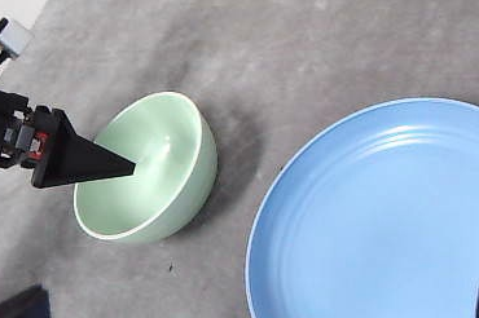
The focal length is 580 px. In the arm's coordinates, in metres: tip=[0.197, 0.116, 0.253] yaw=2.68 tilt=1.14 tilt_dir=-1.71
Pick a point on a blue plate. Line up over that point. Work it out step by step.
Blue plate: pixel (417, 202)
Going straight down, the gripper lands: below the image
Gap right in the image ≈ -0.028 m
Gap up in the image ≈ 0.158 m
Image right, in the arm's axes = (cos(yaw), sin(yaw)) = (cos(2.68), sin(2.68)) = (-0.895, 0.445)
Image up, in the arm's axes = (-sin(yaw), cos(yaw)) = (-0.445, -0.895)
Move = gap right · image right + gap up · image up = -0.028 · (-0.895, 0.445) + 0.158 · (-0.445, -0.895) = (-0.045, -0.154) m
New position = tip + move = (0.197, 0.116) + (-0.045, -0.154) = (0.152, -0.038) m
Length of the move = √((-0.045)² + (-0.154)²) = 0.160 m
Lined up already (within 0.02 m)? 0.160 ≥ 0.02, so no
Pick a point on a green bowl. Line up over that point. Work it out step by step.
Green bowl: pixel (162, 132)
Going straight down, the gripper lands: below the image
Gap right in the image ≈ -0.244 m
Gap up in the image ≈ 0.304 m
Image right, in the arm's axes = (cos(yaw), sin(yaw)) = (cos(2.68), sin(2.68)) = (-0.895, 0.445)
Image up, in the arm's axes = (-sin(yaw), cos(yaw)) = (-0.445, -0.895)
Move = gap right · image right + gap up · image up = -0.244 · (-0.895, 0.445) + 0.304 · (-0.445, -0.895) = (0.083, -0.381) m
New position = tip + move = (0.197, 0.116) + (0.083, -0.381) = (0.280, -0.265) m
Length of the move = √(0.083² + (-0.381)²) = 0.390 m
Lined up already (within 0.02 m)? 0.390 ≥ 0.02, so no
